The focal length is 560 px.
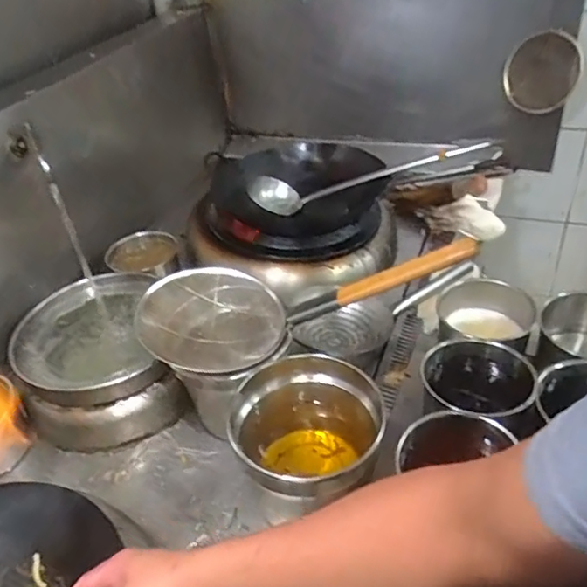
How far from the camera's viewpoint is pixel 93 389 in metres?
0.991

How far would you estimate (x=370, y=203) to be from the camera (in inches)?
55.54

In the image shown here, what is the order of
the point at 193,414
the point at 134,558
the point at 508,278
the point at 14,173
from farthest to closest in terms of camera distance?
the point at 508,278
the point at 14,173
the point at 193,414
the point at 134,558

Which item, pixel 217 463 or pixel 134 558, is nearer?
pixel 134 558

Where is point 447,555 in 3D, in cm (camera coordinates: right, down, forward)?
(11.6, 19.7, 42.3)

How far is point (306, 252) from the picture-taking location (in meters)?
1.299

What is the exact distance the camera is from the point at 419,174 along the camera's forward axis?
1.553 metres

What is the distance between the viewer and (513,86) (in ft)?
4.568

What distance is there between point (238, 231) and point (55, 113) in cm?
58.6

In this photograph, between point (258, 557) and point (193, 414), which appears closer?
point (258, 557)

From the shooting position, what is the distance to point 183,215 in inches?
76.67

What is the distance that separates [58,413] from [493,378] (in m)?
0.758

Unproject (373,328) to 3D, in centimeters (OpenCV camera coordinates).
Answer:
(17.4, 7.5, 122.5)

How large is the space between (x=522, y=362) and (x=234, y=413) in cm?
45.8

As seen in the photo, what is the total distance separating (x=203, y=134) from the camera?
1.837 meters

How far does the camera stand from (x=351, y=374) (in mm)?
908

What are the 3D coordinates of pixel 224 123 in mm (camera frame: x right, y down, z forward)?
(-231, -571, 1891)

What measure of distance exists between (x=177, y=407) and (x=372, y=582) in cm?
67.5

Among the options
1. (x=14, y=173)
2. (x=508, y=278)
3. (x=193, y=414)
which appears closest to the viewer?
(x=193, y=414)

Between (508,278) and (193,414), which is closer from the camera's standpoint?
(193,414)

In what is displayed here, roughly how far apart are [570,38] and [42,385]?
1333mm

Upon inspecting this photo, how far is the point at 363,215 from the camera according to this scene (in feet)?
4.709

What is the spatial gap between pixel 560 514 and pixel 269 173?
1.255m
